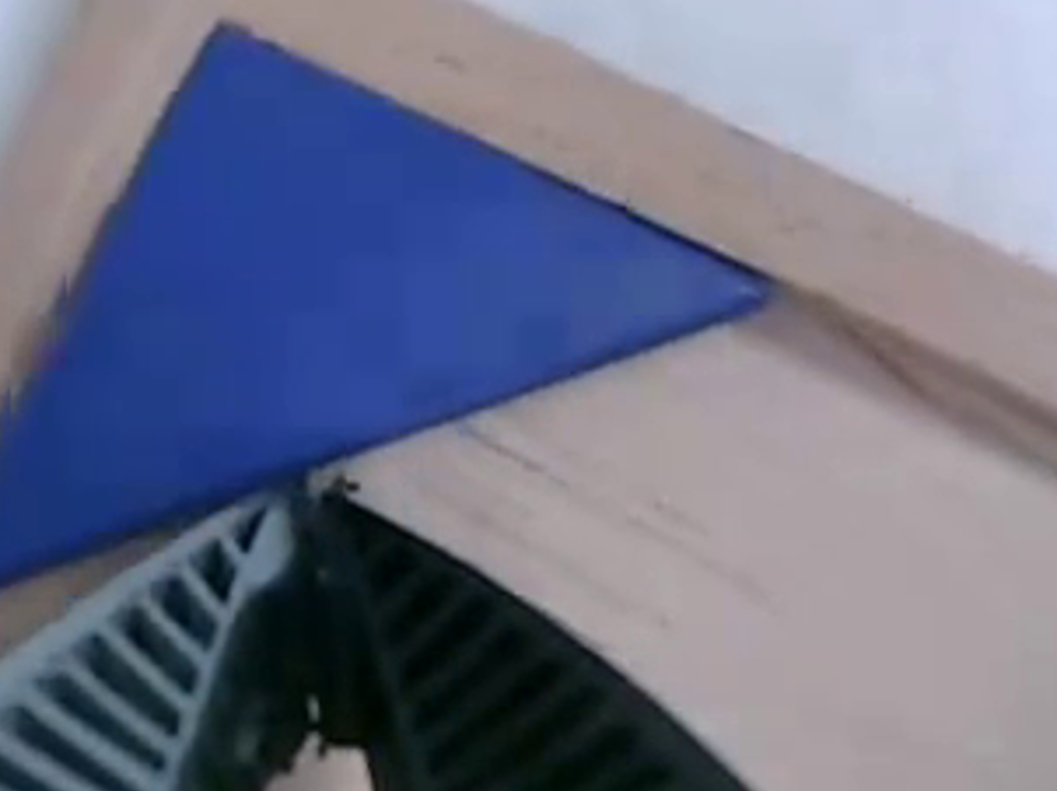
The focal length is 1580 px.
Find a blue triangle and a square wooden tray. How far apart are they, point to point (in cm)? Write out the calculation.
Blue triangle: pixel (302, 299), depth ≈ 12.4 cm
Square wooden tray: pixel (1034, 344), depth ≈ 13.1 cm
Offset in the image plane ≈ 6.0 cm
Depth offset = 13.1 − 12.4 = 0.7 cm
Distance = √(offset in the image plane² + depth offset²) = √(6.0² + 0.7²) = 6.0 cm
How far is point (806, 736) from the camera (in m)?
0.128
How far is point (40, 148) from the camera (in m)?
0.126
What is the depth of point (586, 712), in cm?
9.9
